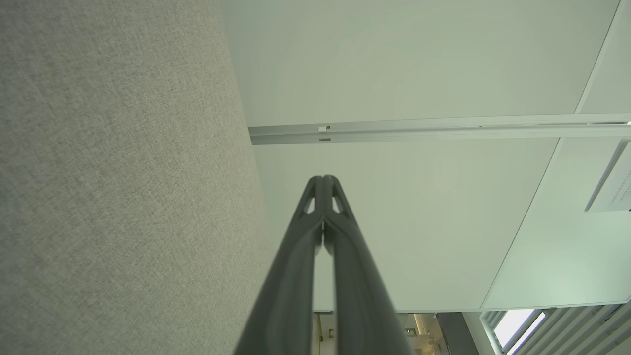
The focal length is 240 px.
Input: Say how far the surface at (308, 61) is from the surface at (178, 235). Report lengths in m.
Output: About 0.559 meters.
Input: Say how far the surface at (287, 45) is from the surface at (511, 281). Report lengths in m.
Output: About 1.343 meters.
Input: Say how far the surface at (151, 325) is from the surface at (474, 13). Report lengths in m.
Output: About 0.814 meters.
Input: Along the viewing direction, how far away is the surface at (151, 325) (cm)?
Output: About 17.7 centimeters.
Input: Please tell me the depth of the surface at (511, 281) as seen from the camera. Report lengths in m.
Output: About 1.050 meters from the camera.
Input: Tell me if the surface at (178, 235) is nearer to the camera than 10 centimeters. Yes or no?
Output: no
